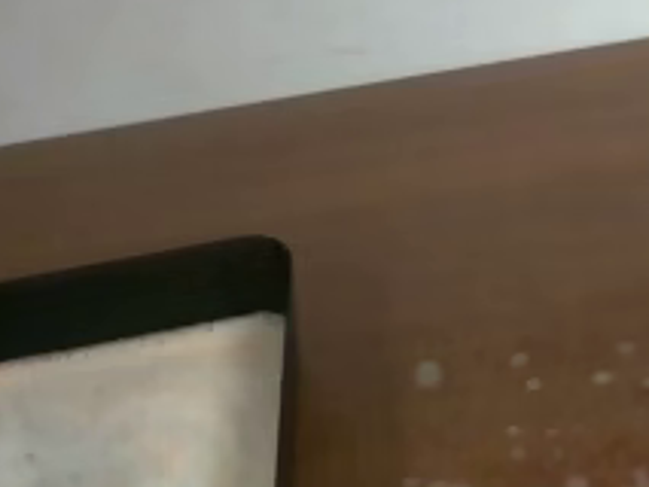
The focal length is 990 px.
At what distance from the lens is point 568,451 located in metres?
0.326

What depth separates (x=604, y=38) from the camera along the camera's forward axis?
0.596m

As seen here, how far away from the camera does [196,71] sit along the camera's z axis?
0.624 m

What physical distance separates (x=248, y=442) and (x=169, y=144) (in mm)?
281

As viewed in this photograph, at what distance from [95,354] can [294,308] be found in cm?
8.9

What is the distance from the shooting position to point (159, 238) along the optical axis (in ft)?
1.669

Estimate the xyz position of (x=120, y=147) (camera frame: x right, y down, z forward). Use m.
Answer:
(-0.120, -0.058, 0.614)

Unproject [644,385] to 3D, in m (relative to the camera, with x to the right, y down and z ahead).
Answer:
(0.114, 0.050, 0.343)

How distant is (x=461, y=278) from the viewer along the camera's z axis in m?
0.422

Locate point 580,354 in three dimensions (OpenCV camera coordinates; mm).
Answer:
(96, 42, 365)

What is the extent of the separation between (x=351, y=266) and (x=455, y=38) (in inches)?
8.48

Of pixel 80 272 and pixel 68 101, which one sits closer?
pixel 80 272

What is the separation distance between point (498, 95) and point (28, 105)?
294mm

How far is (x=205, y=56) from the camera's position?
0.619 m

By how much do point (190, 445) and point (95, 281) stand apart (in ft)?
0.290

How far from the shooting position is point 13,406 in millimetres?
411

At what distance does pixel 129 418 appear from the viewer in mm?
387

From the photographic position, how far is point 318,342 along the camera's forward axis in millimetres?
408

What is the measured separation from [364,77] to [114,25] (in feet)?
0.502
